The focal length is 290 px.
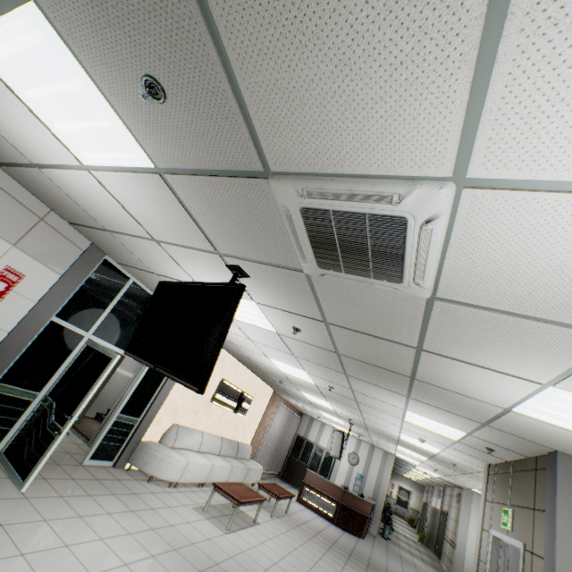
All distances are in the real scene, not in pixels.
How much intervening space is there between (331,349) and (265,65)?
350 centimetres

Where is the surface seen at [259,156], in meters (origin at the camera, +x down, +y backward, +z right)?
(-0.75, -1.65, -0.15)

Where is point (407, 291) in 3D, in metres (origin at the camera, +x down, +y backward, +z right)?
(0.04, -2.03, 0.86)

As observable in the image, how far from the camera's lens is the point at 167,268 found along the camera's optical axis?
4.15 metres

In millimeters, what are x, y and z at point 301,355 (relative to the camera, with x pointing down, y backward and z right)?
(1230, -5078, 278)

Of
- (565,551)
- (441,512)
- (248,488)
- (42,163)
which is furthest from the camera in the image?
(441,512)

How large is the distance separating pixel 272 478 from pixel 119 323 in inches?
466

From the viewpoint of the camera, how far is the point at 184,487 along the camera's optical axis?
681 centimetres

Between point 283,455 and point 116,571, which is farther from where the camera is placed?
point 283,455

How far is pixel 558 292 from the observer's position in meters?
1.55

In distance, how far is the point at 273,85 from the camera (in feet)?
4.13

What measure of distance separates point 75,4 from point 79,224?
3591mm

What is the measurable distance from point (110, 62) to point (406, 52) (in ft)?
4.95

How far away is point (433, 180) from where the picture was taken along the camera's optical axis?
1.32m

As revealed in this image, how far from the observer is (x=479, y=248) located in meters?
1.52

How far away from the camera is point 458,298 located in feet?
6.35

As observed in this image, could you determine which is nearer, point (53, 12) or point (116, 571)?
point (53, 12)

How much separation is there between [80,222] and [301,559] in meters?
7.72

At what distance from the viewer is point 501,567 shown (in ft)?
15.6

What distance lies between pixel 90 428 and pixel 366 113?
9.62 metres

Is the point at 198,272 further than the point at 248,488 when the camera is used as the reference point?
No

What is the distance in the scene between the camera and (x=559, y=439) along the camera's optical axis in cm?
327

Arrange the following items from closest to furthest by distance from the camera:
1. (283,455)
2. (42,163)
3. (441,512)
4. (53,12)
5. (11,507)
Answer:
(53,12) → (42,163) → (11,507) → (283,455) → (441,512)
